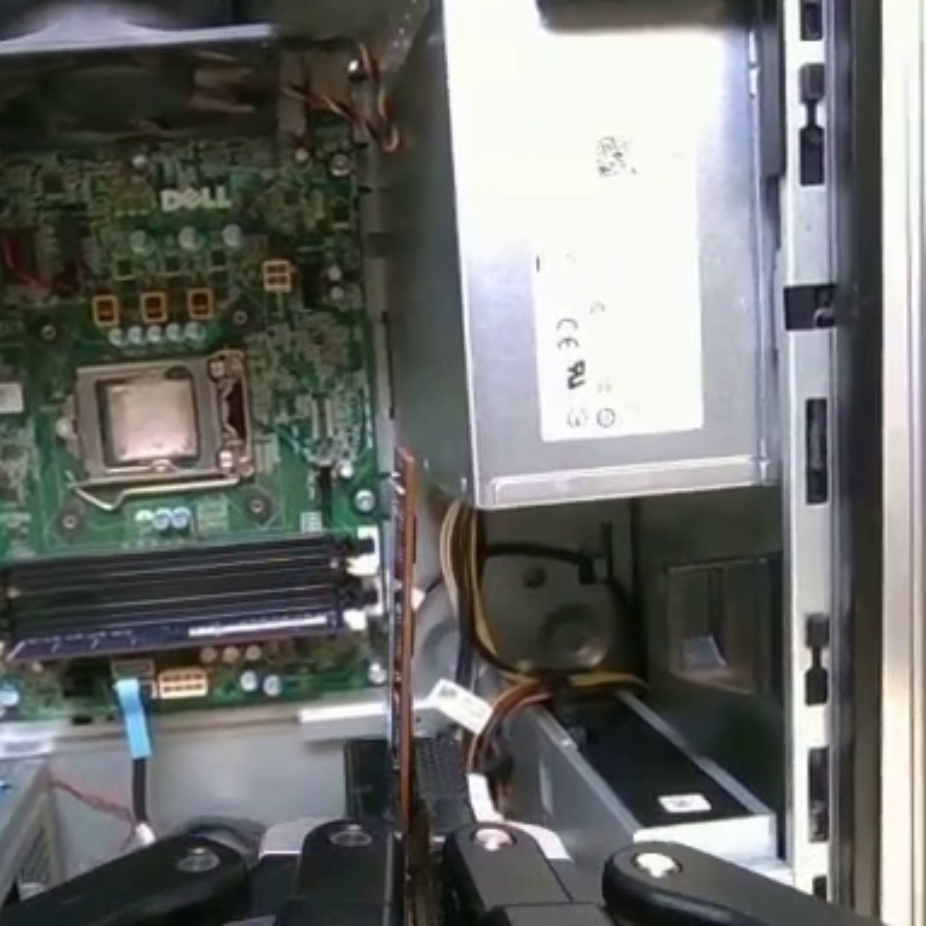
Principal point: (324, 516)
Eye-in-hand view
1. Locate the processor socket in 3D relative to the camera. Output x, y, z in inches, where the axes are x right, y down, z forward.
-2.5, -1.4, 14.7
